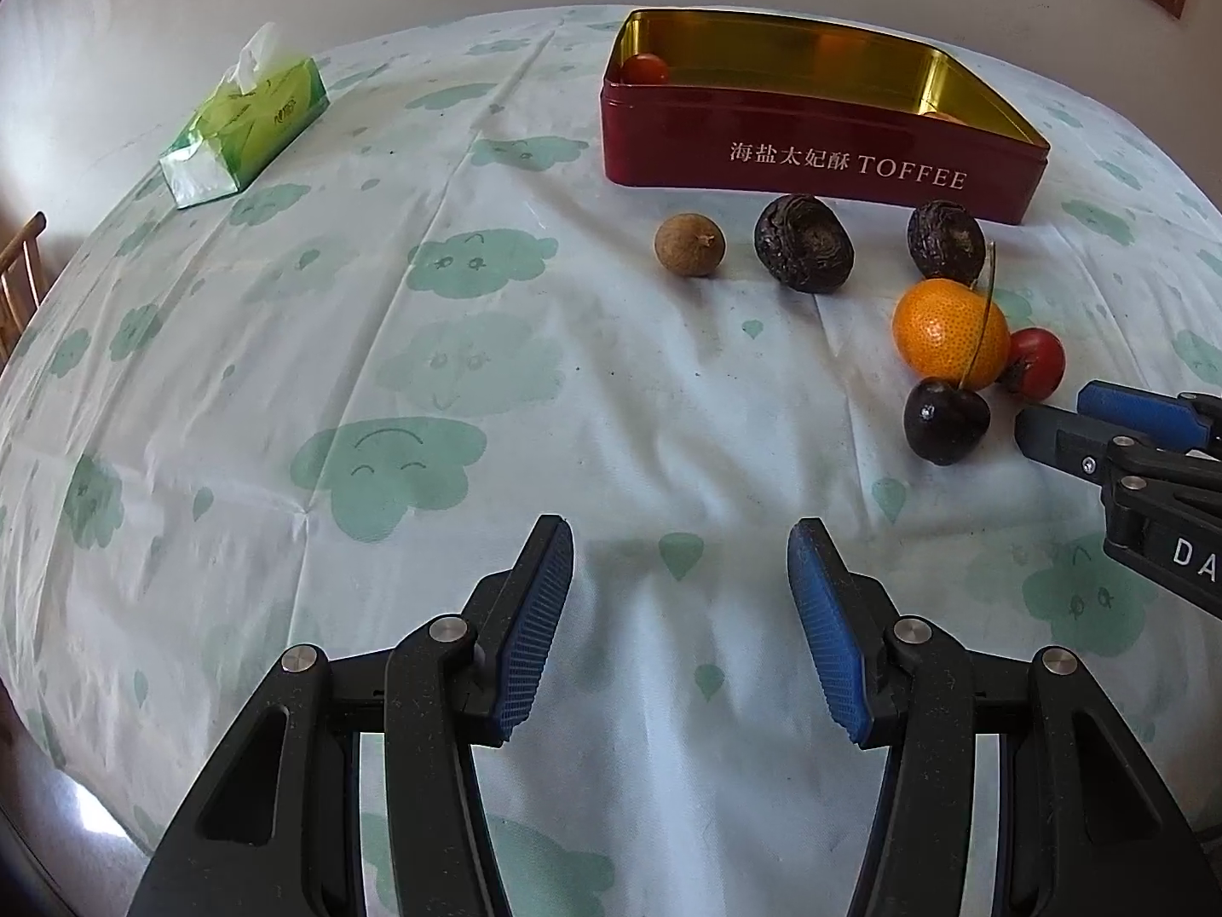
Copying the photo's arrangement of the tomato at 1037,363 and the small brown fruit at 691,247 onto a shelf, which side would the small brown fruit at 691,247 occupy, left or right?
left
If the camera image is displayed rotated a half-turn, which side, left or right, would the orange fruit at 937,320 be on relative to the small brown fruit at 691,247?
left
